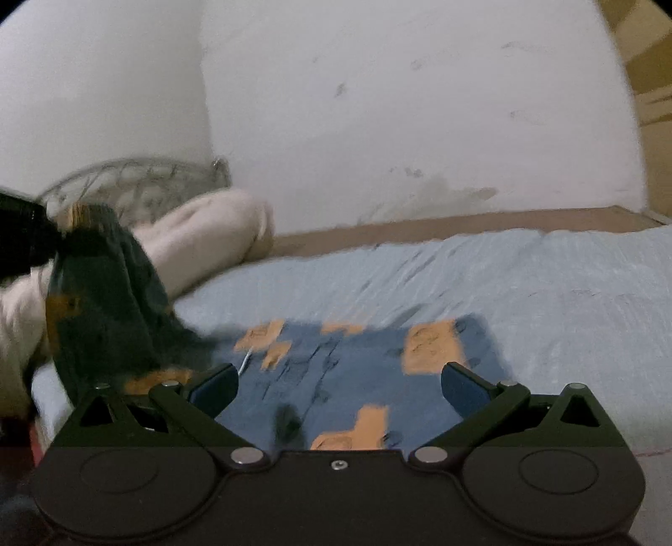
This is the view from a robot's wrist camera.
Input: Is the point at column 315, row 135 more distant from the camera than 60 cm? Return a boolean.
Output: True
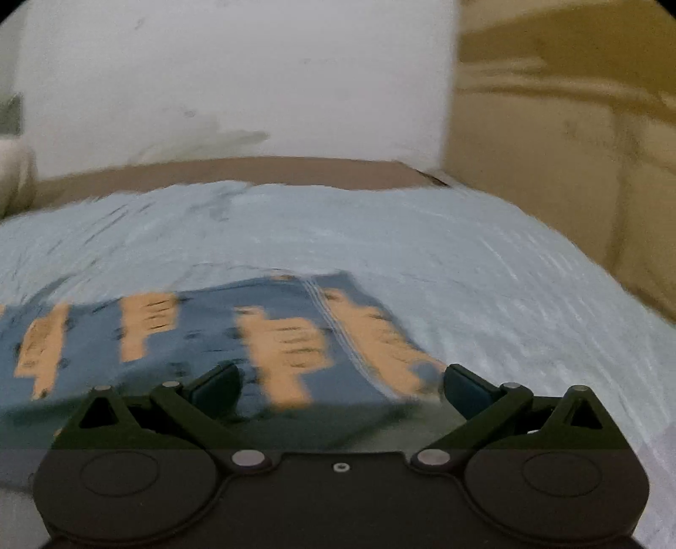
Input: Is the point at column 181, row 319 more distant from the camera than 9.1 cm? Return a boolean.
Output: True
